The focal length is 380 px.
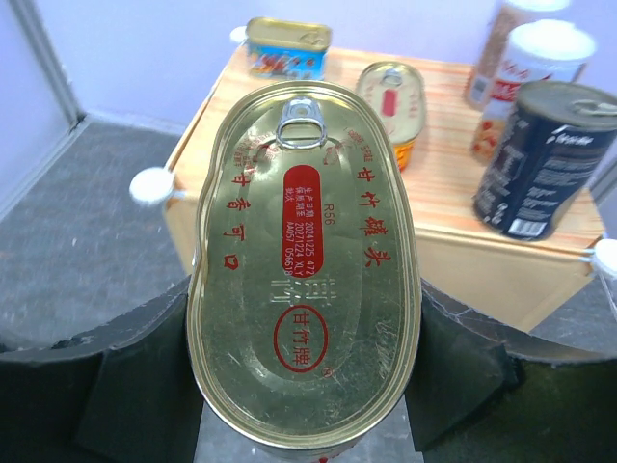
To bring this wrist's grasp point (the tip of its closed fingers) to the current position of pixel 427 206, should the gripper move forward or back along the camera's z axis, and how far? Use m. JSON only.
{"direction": "forward", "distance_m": 0.197}

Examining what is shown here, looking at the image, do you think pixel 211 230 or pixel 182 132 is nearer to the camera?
pixel 211 230

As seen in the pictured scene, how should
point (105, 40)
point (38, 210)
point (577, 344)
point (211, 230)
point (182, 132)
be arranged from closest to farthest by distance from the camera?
1. point (211, 230)
2. point (577, 344)
3. point (38, 210)
4. point (105, 40)
5. point (182, 132)

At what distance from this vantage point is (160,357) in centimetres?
8.5

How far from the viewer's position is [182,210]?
1.157ft

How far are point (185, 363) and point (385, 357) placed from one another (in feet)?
0.17

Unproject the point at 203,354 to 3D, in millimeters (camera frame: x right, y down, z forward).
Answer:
(-27, 32, 99)

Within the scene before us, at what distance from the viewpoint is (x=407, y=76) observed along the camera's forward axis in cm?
41.7

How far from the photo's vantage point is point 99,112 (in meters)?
0.89

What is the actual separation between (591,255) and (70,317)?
26.23 inches

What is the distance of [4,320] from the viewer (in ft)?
1.84

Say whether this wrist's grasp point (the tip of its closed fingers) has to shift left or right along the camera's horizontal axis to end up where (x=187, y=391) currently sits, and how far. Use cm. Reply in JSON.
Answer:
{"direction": "left", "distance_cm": 3.2}

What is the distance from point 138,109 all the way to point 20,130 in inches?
9.22

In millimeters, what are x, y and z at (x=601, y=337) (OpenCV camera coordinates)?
(491, 175, 624)

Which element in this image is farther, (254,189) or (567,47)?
(567,47)

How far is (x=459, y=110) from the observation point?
0.45 metres

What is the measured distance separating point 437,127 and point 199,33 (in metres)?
0.51

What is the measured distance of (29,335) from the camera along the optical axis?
21.71 inches

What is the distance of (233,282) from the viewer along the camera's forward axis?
0.358 ft

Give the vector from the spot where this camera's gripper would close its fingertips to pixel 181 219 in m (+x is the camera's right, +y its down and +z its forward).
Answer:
(-0.121, -0.030, 0.214)

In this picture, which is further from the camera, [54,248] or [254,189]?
[54,248]

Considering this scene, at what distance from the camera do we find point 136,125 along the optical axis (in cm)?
87.2

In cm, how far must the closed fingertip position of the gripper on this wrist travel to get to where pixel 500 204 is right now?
22.8

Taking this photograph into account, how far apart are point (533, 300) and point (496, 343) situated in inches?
14.10

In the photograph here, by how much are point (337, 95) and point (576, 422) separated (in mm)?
132

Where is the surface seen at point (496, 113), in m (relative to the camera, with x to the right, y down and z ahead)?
(0.178, -0.113, 0.352)

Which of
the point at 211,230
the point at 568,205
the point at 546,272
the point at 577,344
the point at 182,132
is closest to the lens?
the point at 211,230
